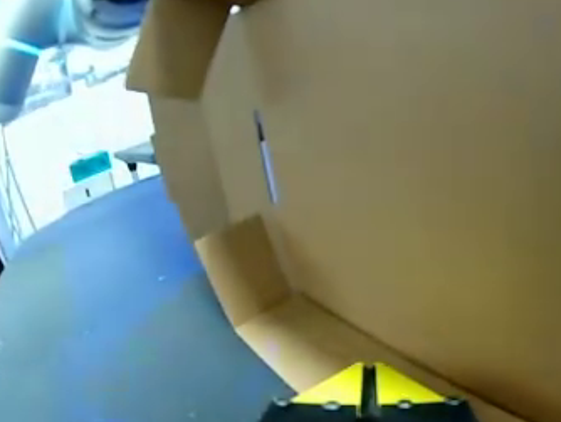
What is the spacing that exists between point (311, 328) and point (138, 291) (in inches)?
5.11

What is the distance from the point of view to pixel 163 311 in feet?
0.619

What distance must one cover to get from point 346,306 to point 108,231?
12.76 inches

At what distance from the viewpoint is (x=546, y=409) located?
6.8cm

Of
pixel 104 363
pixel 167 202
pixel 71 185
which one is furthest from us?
pixel 71 185

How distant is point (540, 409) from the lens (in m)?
0.070

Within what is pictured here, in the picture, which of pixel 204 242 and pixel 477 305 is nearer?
pixel 477 305

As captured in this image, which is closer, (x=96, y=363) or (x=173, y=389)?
(x=173, y=389)

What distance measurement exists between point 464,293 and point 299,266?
0.282 ft

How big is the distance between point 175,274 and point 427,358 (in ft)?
0.568

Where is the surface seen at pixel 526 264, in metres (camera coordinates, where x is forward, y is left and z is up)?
(0.068, -0.058, -0.013)

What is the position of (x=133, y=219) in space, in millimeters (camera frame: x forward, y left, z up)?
(389, 174, -8)

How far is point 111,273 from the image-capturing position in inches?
10.09

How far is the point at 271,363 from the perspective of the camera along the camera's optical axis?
13.2 cm

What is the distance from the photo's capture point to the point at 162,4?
0.377 ft

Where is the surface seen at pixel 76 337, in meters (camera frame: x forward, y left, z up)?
(0.179, 0.129, -0.071)

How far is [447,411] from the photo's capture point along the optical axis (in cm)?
6.9

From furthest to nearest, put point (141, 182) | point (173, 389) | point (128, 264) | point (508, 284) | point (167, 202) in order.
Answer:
point (141, 182)
point (167, 202)
point (128, 264)
point (173, 389)
point (508, 284)

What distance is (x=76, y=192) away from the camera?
7.606ft

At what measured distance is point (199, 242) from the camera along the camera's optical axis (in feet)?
0.503

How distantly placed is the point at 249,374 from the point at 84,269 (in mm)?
220

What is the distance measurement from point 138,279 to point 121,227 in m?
0.156

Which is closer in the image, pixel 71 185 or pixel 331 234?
pixel 331 234
